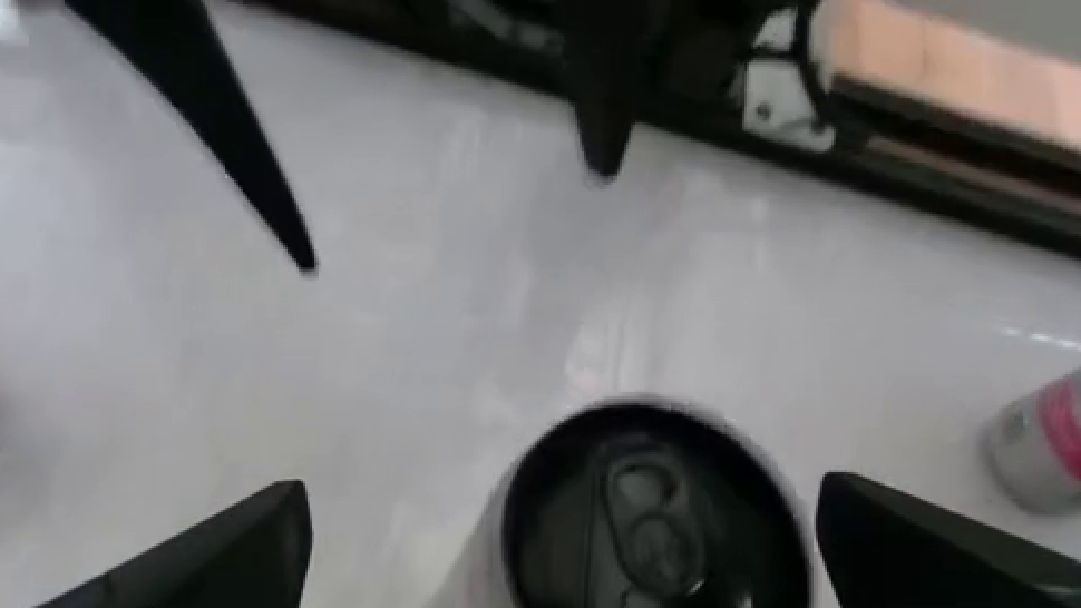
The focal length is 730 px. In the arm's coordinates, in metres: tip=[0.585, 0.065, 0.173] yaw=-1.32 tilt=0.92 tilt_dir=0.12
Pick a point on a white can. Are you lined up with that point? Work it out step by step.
White can: at (569, 589)
Where the gripper would land, going straight down: (546, 546)
Gap right in the picture ≈ 0.005 m
Gap up in the picture ≈ -0.006 m
Picture right, in the arm's axes = (cos(yaw), sin(yaw)) = (cos(-1.32), sin(-1.32)) = (0.248, -0.969)
Picture up, in the arm's axes = (-sin(yaw), cos(yaw)) = (0.969, 0.248)
Move = gap right × picture right + gap up × picture up = 0.005 × (0.248, -0.969) + (-0.006) × (0.969, 0.248) = (-0.005, -0.006) m
Target = tip + move = (0.585, 0.065) + (-0.005, -0.006) = (0.580, 0.059) m
Distance to move = √((-0.005)² + (-0.006)²) = 0.008 m
Lined up (within 0.02 m)? 0.008 < 0.02, so yes
